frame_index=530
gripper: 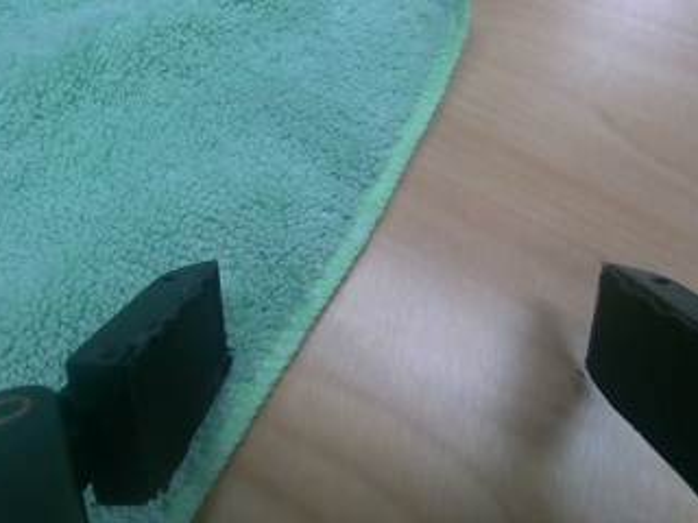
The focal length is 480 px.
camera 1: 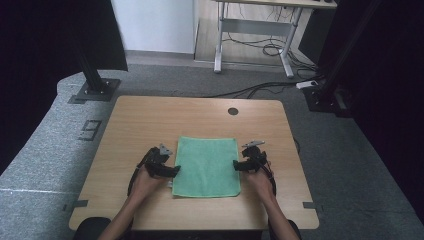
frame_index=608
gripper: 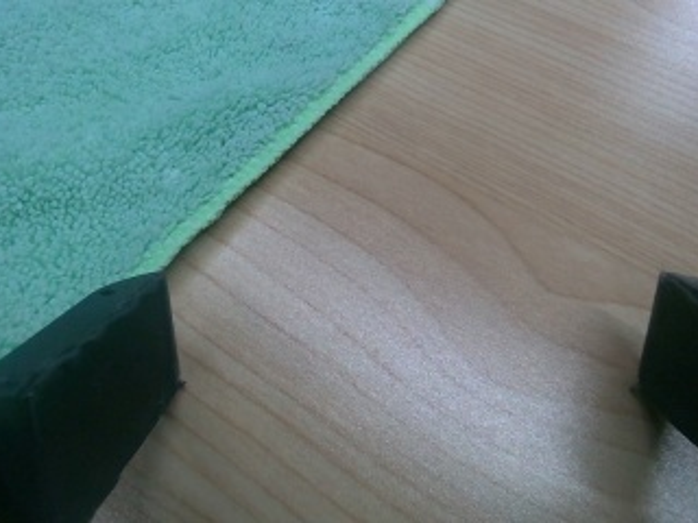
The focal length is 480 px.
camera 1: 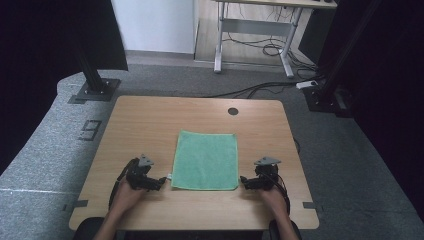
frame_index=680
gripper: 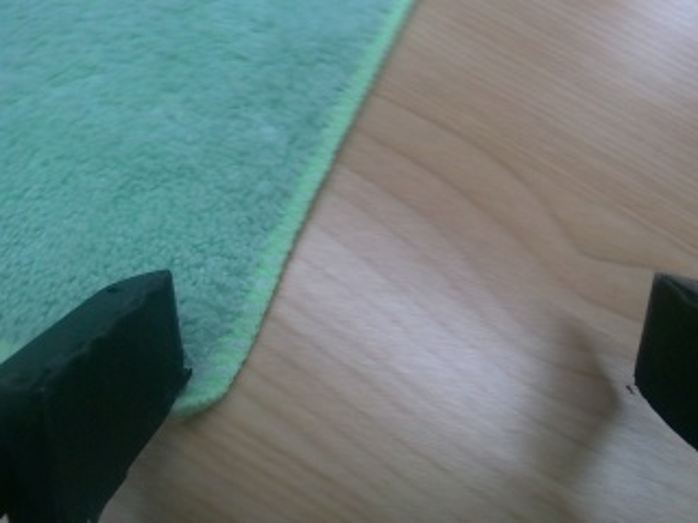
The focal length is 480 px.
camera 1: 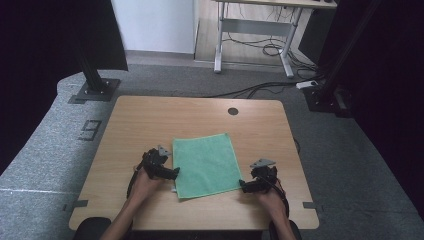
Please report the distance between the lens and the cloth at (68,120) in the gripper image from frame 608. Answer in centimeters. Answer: 12.5 cm.
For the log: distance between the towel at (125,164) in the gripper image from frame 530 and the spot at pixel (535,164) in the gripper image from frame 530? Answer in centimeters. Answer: 9.9 cm.
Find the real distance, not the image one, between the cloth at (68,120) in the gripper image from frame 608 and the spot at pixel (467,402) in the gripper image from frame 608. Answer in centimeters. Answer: 12.0 cm.
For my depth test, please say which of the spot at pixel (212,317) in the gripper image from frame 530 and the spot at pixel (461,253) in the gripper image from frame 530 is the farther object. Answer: The spot at pixel (461,253) in the gripper image from frame 530.
